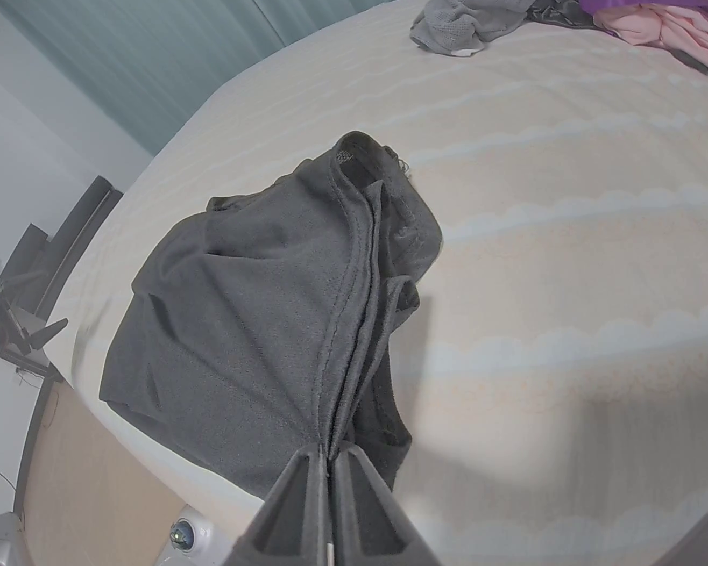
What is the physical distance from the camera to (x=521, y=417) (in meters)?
0.10

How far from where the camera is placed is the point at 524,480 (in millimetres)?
83

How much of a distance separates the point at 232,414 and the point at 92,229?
245.7cm

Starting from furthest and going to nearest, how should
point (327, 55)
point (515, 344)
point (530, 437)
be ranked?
point (327, 55) → point (515, 344) → point (530, 437)

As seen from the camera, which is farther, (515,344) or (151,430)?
(151,430)

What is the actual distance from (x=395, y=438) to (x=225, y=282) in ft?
0.48

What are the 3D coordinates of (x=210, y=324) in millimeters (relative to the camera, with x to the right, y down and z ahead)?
(-94, 27, 167)

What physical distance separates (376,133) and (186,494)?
1.083 ft

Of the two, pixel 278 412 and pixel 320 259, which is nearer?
pixel 278 412

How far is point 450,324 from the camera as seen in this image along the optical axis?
13.1 centimetres

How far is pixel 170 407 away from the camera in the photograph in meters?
0.14

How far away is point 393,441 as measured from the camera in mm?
105

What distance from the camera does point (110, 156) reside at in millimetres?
1670

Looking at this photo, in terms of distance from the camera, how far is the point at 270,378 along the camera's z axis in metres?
0.13

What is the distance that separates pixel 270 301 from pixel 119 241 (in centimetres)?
56.3

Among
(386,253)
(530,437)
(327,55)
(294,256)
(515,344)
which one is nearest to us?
(530,437)

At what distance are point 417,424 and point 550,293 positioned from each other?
8.6 cm

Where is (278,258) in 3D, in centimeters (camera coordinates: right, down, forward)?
(-4.8, -1.6, 17.6)

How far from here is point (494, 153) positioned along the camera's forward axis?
17.7 centimetres

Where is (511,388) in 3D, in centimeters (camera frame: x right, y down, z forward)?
(6.7, 4.2, 10.4)

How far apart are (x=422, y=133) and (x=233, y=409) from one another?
0.24m

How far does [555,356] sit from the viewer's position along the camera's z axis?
103 mm

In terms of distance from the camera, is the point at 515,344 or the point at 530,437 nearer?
the point at 530,437
